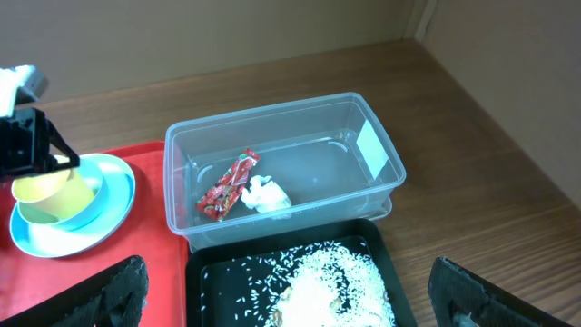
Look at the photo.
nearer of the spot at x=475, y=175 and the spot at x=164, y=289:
spot at x=164, y=289
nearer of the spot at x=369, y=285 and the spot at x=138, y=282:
spot at x=138, y=282
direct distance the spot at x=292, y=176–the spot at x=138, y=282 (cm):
41.6
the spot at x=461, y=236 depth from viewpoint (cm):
44.7
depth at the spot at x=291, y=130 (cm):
51.2
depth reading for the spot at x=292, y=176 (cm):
50.2
